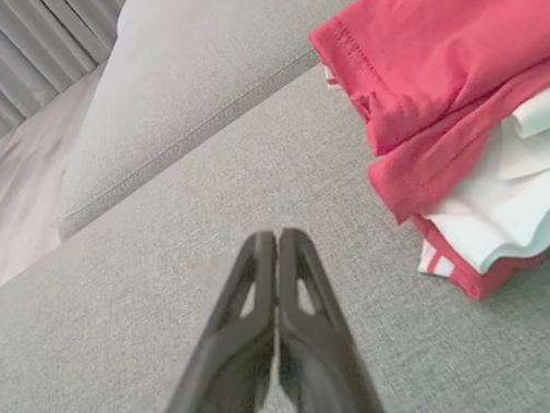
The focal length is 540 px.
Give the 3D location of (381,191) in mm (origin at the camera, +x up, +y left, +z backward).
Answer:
(5, -36, -183)

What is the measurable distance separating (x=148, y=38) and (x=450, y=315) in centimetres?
90.0

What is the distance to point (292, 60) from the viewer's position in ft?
1.910

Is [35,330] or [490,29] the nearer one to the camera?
[490,29]

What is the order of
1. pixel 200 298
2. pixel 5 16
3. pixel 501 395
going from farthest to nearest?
1. pixel 5 16
2. pixel 200 298
3. pixel 501 395

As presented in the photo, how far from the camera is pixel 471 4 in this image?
21.6 cm

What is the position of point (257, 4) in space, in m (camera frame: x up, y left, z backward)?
(0.269, 0.023, -0.714)

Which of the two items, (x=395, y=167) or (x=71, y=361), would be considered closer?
(x=395, y=167)

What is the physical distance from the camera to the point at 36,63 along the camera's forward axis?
350.5 centimetres

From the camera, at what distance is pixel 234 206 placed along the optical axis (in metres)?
0.309

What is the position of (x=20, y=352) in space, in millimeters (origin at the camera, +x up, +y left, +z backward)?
(-89, 156, -326)

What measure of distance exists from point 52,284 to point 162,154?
0.846 feet

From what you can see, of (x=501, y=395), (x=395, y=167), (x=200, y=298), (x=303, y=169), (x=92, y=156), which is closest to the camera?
(x=501, y=395)

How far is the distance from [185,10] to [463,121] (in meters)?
0.875

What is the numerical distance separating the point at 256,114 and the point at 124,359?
9.15 inches

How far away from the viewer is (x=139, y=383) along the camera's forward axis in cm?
24.0

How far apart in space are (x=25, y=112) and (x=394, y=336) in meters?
3.923

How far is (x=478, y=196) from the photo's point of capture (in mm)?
182

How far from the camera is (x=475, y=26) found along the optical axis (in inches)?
7.83

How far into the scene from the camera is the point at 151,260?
0.315 m

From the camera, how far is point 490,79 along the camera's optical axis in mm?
178

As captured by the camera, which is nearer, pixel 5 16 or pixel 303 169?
pixel 303 169

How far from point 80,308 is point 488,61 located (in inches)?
10.32
